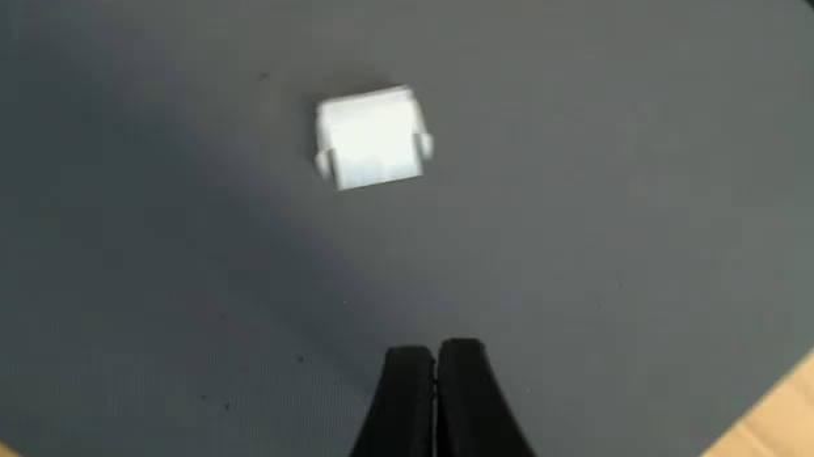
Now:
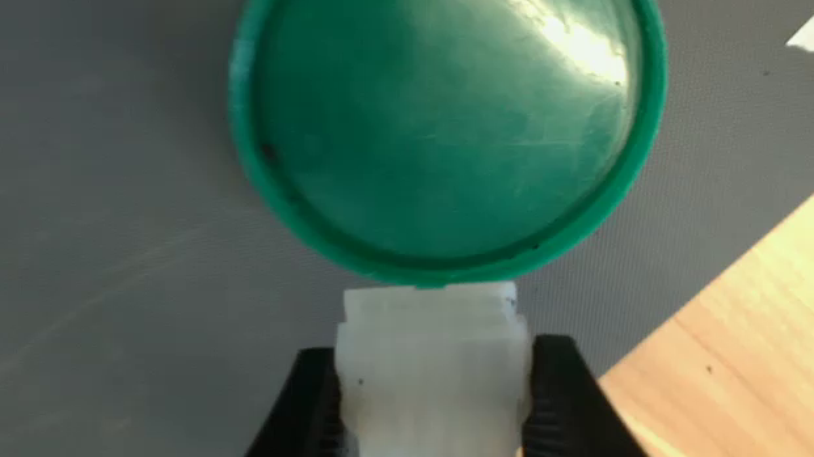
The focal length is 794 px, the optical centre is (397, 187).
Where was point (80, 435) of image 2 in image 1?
[599, 194]
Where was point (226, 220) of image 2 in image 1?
[743, 5]
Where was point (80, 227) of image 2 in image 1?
[642, 4]
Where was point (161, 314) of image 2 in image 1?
[683, 85]
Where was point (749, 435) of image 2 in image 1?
out of view
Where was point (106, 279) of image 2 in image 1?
[650, 51]
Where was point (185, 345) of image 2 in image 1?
[694, 114]
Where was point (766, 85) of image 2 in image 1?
out of view
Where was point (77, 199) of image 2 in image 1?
out of view
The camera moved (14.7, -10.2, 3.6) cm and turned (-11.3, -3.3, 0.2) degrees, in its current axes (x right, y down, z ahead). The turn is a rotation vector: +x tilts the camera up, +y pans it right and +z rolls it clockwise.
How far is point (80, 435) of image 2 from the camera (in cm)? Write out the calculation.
Same point in image 1: (599, 194)
Lens distortion: small
Corrected for the turn = (599, 194) rotated by (11.3, 3.3, -0.2) degrees = (653, 34)
Shift in x = 653 - 80 = 573 px
Pixels from centre = 653 - 397 = 256 px
Depth = (focal length · move right - pixels from centre · move ahead) / shift = (794 · 14.7 - 256 · 3.6) / 573 = (11671.8 - 921.6) / 573 = 10750.2 / 573 = 18.8 cm
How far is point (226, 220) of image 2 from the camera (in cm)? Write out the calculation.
Same point in image 1: (743, 5)
Lens distortion: small
Corrected for the turn = (743, 5) rotated by (11.3, 3.3, -0.2) degrees = (825, -180)
Shift in x = 825 - 226 = 599 px
Pixels from centre = 825 - 397 = 428 px
Depth = (focal length · move right - pixels from centre · move ahead) / shift = (794 · 14.7 - 428 · 3.6) / 599 = (11671.8 - 1540.8) / 599 = 10131 / 599 = 16.9 cm
